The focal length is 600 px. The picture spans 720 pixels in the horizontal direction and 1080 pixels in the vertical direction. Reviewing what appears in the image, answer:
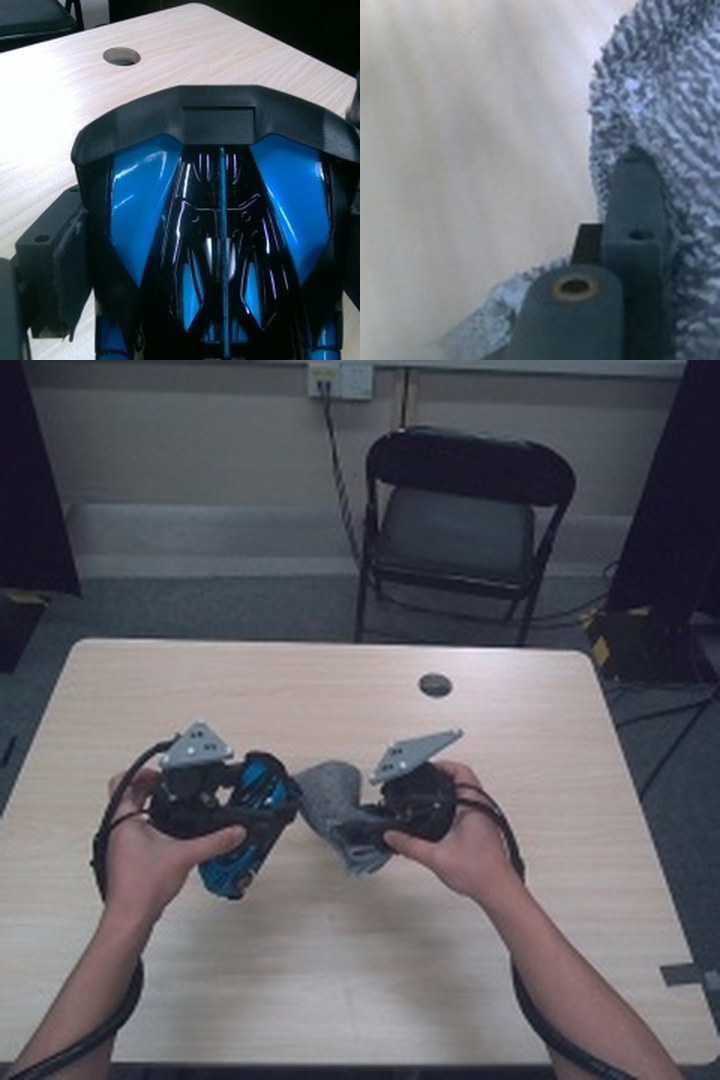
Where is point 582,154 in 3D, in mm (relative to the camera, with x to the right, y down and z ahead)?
(17, -10, 228)

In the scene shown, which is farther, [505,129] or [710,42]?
[505,129]

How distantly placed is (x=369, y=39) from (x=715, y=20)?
0.217m

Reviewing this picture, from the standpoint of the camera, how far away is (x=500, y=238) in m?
0.220

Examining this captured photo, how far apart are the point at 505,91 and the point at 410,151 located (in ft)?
0.144

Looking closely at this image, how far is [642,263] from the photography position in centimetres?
7.4

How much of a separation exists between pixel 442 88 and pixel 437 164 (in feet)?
0.120

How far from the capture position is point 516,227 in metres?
0.221

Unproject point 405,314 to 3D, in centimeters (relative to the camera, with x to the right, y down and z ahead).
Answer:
(-4.4, 4.5, 21.6)

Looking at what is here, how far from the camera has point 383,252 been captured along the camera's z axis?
0.753ft

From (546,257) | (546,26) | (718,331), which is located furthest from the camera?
(546,26)

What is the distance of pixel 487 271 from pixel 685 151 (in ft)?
0.456

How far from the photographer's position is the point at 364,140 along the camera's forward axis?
0.255 metres

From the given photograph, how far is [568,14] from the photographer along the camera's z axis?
0.262m

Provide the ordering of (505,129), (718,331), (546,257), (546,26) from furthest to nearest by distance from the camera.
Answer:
(546,26), (505,129), (546,257), (718,331)

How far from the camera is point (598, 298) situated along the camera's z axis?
67mm

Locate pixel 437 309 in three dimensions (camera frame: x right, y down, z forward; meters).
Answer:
(-0.033, 0.044, 0.214)

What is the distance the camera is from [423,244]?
227 millimetres

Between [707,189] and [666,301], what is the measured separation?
0.059ft

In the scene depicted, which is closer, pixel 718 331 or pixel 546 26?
pixel 718 331

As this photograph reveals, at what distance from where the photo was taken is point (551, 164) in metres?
0.229
